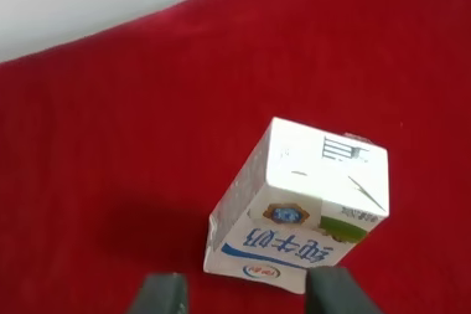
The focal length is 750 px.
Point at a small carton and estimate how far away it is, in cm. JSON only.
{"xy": [309, 195], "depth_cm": 35.9}
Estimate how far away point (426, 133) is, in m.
0.55
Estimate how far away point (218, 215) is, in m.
0.43
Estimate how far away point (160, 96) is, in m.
0.50
